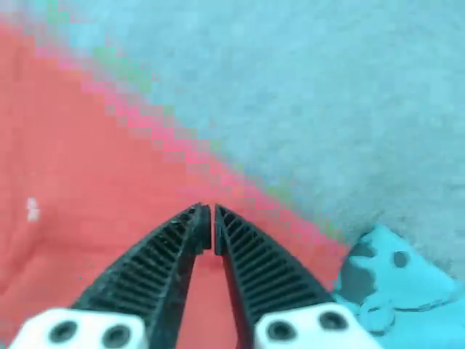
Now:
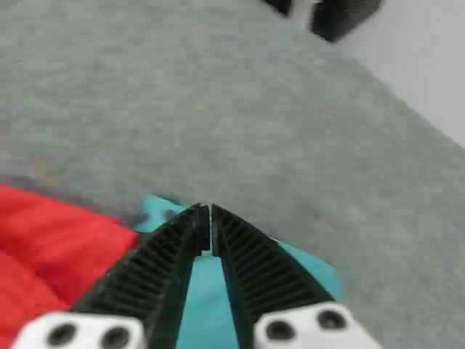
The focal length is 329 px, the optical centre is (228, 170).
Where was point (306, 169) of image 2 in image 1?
out of view
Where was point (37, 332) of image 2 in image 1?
on the gripper
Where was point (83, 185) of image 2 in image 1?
[320, 199]
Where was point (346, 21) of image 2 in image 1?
out of view
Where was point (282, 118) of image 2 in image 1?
out of view
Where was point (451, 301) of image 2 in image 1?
out of view
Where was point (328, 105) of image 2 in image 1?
out of view
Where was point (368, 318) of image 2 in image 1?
out of view
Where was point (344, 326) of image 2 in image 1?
on the gripper
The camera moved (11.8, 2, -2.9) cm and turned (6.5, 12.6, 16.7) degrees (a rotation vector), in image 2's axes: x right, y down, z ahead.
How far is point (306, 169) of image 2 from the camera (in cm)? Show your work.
In image 1: out of view, so can't triangulate
Estimated depth ≈ 31.1 cm
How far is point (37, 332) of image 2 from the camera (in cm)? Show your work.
In image 1: it moves with the camera, so can't triangulate
Estimated depth ≈ 7.1 cm
